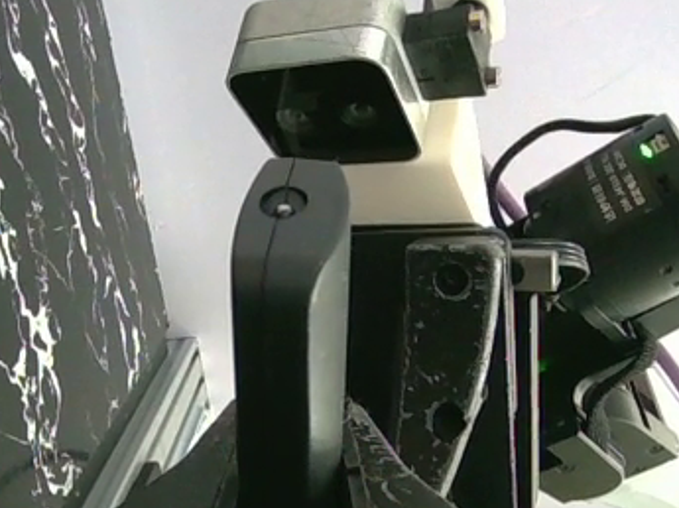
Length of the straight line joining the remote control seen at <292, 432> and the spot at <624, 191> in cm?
approx 18.8 cm
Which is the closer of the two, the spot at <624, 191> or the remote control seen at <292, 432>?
The remote control seen at <292, 432> is nearer the lens.
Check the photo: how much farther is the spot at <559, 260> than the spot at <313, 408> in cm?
by 15.3 cm
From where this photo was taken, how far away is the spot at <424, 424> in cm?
Its depth is about 17.7 cm.
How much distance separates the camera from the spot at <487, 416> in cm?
Close to 19.2 cm.
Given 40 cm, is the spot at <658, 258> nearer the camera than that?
yes
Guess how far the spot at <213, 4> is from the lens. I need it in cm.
It's about 66.7 cm away.
